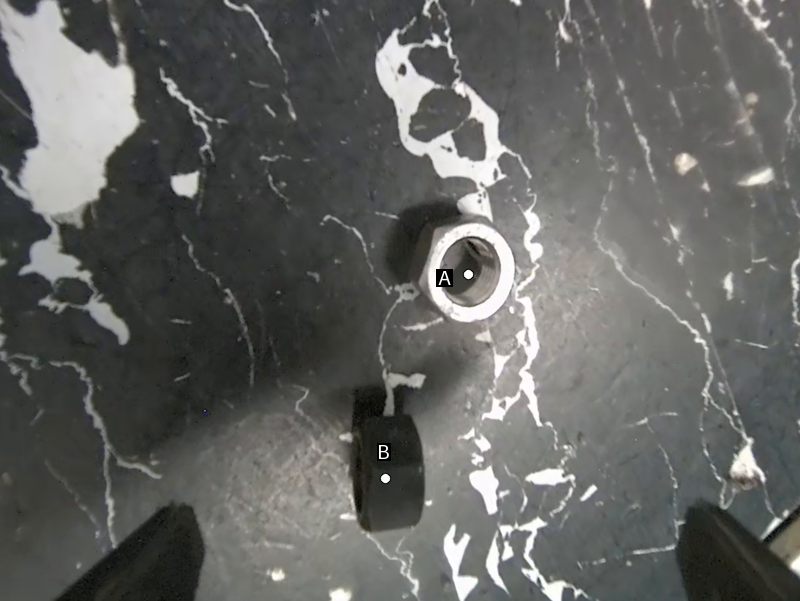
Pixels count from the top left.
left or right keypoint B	left
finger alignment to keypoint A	6 millimetres to the right, 19 millimetres up
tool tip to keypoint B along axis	18 millimetres
